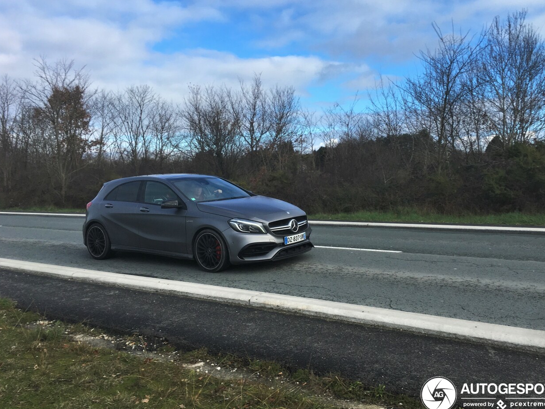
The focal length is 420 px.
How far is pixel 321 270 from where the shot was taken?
686cm

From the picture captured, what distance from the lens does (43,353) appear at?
370 cm

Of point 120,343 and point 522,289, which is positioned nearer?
point 120,343

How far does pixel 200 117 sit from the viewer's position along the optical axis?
2891cm

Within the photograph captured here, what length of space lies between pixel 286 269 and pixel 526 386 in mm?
4305

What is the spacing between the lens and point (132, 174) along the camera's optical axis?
108 ft

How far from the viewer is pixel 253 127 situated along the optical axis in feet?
92.5

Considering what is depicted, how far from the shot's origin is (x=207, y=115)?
94.2 feet

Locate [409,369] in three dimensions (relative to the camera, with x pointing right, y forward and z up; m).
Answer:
(1.08, 3.27, -1.30)

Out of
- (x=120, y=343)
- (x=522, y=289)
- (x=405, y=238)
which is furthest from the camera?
(x=405, y=238)

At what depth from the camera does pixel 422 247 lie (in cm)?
908

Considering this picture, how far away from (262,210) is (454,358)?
399cm

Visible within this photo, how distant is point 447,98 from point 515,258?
1338cm

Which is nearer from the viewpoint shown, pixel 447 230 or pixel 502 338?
pixel 502 338

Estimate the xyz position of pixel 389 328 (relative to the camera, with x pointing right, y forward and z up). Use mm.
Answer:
(1166, 4141, -1234)

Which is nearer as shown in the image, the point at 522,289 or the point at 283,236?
the point at 522,289

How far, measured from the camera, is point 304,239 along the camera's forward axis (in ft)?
23.9

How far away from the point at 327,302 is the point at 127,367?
2.35 meters

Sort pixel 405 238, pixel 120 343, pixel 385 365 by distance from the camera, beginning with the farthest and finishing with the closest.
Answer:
1. pixel 405 238
2. pixel 120 343
3. pixel 385 365

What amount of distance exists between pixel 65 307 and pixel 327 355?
354 cm

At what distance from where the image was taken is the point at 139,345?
4.04 m

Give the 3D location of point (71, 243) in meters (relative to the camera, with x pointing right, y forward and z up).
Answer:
(-5.32, 11.05, -1.04)

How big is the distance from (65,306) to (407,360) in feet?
13.8
